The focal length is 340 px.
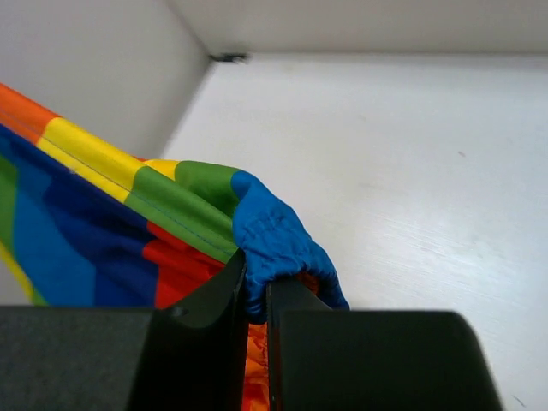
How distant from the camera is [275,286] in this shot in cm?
9.4

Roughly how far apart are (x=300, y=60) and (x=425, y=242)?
53.3cm

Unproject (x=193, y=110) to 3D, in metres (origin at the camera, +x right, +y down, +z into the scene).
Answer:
(-0.226, -0.277, 0.930)

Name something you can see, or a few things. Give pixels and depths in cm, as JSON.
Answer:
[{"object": "shorts", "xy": [274, 240], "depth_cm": 11.6}]

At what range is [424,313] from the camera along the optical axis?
0.033 metres

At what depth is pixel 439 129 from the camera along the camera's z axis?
59.9 cm

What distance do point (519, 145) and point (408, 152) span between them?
168 mm

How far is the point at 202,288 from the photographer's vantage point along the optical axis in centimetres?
9.2

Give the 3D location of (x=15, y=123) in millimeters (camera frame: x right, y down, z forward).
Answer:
(-154, -52, 197)

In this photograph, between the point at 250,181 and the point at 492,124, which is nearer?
the point at 250,181

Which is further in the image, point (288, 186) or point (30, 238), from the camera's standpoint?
point (288, 186)

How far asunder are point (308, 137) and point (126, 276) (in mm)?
569

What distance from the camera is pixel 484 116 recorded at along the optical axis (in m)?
0.573

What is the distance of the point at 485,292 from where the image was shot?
0.478 meters

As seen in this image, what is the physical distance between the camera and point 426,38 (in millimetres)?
645

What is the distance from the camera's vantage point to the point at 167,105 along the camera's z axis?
96.7cm

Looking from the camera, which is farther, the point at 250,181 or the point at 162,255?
the point at 162,255

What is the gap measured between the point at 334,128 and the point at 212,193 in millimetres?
585
